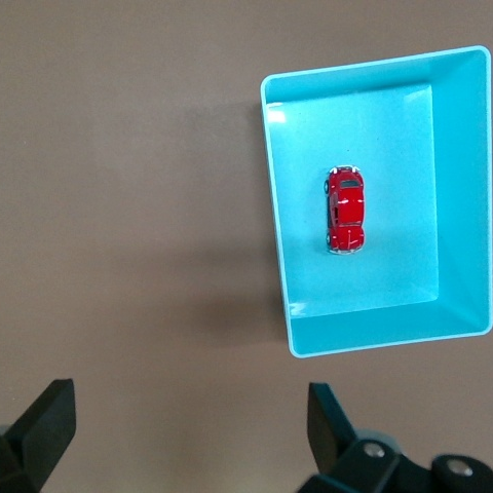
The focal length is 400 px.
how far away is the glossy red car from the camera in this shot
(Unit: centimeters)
About 49.3cm.

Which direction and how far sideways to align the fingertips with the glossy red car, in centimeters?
Right by 16.6cm.

